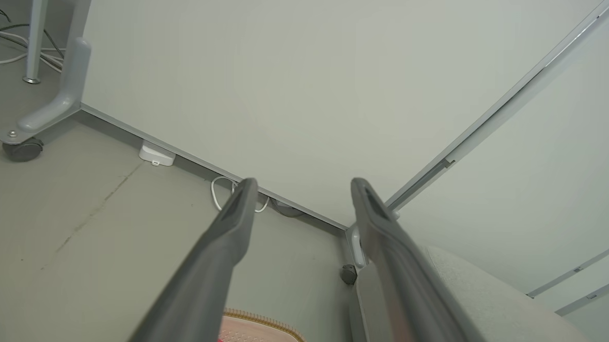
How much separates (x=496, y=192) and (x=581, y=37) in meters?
0.513

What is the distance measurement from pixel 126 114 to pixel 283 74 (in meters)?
0.435

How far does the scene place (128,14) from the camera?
53.5 centimetres

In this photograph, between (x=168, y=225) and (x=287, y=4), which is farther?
(x=168, y=225)

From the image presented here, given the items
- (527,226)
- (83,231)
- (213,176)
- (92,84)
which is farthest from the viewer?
(527,226)

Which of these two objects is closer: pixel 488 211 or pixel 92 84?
pixel 92 84

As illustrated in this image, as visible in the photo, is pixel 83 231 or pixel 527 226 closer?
pixel 83 231

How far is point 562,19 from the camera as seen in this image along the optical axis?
550 mm

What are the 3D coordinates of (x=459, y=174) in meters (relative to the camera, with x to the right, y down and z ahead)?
(0.521, 0.010, 0.814)

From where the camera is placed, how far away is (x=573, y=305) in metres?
1.069

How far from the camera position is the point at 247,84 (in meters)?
0.630

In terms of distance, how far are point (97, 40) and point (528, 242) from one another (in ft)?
5.371

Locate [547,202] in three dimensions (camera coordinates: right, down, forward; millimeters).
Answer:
(926, 122, 889)

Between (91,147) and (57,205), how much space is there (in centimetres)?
19.9

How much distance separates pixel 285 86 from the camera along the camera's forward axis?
637 millimetres

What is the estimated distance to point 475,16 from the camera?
1.807 ft

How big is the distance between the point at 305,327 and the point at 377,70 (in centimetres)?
68.4

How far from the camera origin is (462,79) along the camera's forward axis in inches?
25.01

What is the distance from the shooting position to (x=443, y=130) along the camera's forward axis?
0.720 m

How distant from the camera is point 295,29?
1.843ft

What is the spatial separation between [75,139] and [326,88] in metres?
0.667

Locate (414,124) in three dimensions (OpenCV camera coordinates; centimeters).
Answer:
(31.7, -13.4, 70.8)

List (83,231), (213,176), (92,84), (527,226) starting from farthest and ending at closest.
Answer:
(527,226), (213,176), (92,84), (83,231)
